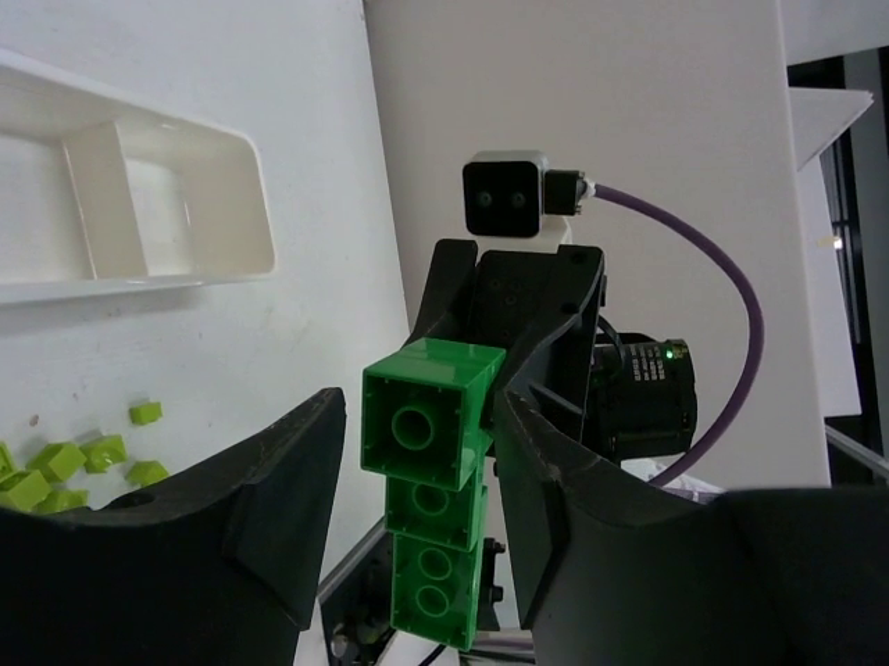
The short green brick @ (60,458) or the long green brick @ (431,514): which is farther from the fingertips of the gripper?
the short green brick
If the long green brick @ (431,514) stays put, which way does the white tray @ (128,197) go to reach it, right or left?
right
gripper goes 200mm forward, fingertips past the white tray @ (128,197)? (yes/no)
yes
